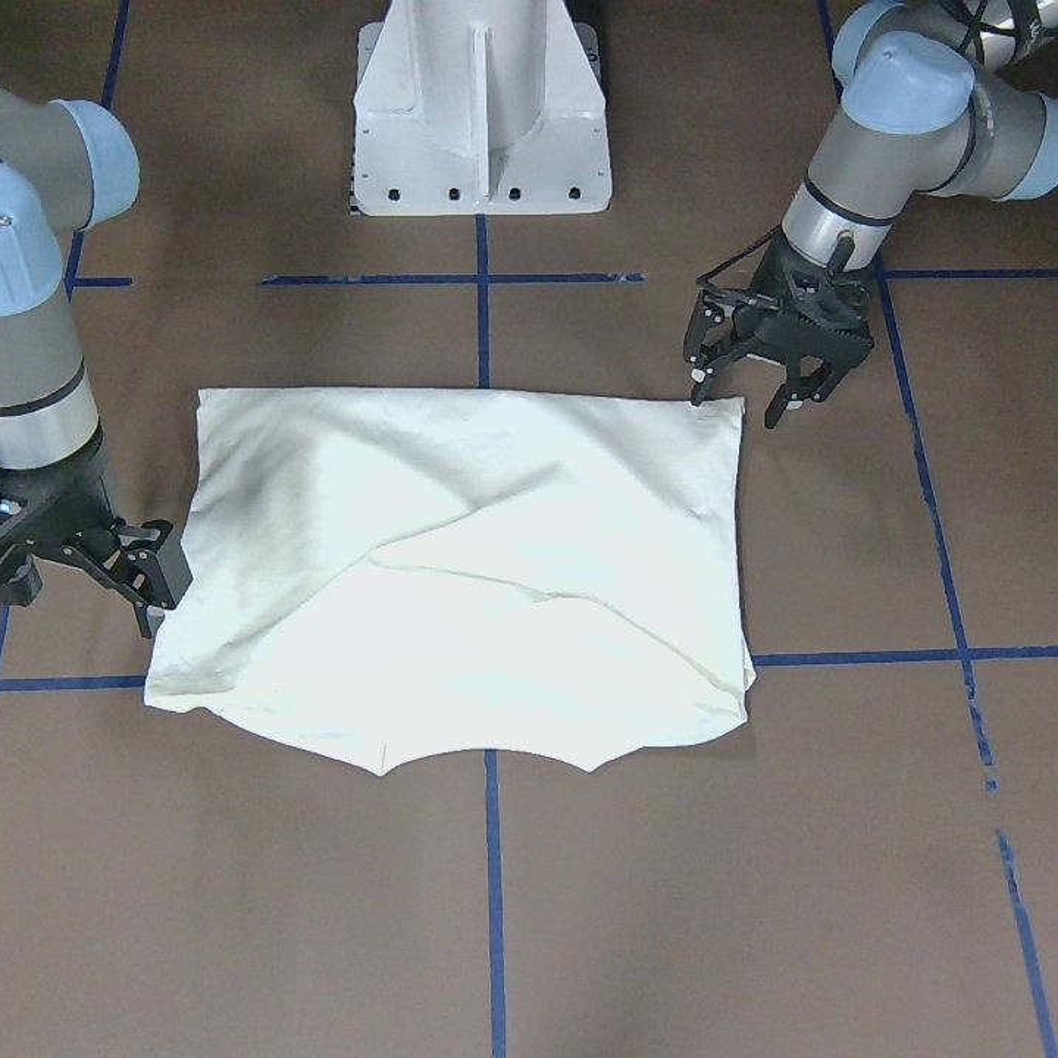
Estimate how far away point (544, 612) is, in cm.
84.3
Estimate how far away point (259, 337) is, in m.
0.962
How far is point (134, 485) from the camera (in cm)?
88.6
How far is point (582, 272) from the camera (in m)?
1.010
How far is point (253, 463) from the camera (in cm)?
87.5
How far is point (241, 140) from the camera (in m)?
1.060
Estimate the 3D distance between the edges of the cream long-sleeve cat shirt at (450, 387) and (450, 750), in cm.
32.3
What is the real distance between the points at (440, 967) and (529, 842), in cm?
10.9
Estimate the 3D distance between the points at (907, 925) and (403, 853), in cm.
38.4
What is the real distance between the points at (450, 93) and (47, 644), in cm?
62.9
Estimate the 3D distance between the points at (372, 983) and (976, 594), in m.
0.586
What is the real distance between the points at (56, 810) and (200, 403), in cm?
36.2
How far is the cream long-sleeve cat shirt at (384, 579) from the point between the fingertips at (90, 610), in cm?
22.1
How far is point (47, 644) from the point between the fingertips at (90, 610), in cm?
14.1
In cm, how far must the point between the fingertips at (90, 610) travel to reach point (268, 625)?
14.6
